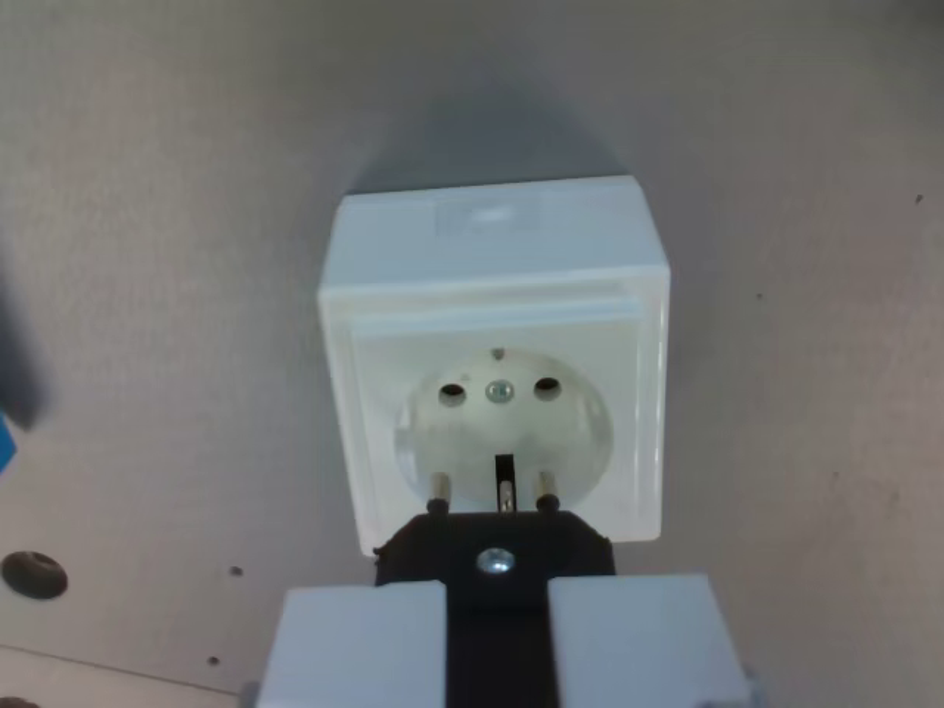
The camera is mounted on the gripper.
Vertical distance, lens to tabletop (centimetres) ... 18.5
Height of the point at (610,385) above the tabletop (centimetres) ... 5.0
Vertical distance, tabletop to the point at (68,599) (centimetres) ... 0.0
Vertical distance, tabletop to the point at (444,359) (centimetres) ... 4.9
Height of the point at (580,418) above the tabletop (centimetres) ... 3.9
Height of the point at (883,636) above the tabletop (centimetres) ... 0.0
